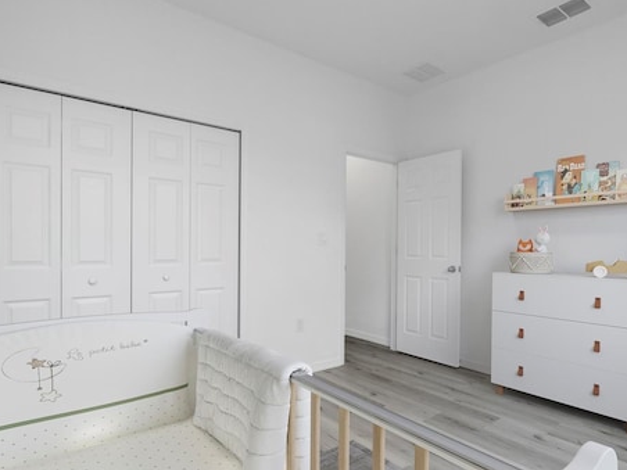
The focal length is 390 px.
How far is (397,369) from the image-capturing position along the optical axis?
3448 mm

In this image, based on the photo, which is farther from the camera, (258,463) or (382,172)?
(382,172)

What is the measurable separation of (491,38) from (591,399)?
8.85 feet

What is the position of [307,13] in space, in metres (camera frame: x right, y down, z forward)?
(-0.03, -1.56, 2.88)

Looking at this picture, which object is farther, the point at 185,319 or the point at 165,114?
the point at 165,114

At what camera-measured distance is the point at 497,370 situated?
2808 mm

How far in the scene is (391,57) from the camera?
3.43 m

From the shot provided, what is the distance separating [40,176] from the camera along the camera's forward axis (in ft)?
7.91

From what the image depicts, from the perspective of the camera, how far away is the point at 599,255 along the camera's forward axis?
8.74 feet

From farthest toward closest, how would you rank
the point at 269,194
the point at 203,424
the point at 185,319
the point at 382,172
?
the point at 382,172, the point at 269,194, the point at 185,319, the point at 203,424

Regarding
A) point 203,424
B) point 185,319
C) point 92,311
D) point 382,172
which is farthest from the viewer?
point 382,172

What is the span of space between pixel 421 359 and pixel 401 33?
9.47 feet

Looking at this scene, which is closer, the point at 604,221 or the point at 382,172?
the point at 604,221

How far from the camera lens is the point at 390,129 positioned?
13.5 feet

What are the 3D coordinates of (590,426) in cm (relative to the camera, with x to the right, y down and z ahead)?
(173, 119, 224)

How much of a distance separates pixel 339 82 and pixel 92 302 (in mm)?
2713

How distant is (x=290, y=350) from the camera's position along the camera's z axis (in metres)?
3.33

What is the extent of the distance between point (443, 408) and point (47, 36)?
3.34 meters

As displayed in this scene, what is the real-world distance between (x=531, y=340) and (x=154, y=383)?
7.91 feet

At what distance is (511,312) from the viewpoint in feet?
9.07

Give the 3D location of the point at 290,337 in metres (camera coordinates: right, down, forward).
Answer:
(-0.18, 0.88, 3.34)

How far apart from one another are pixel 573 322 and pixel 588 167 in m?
1.17

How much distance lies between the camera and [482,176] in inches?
136
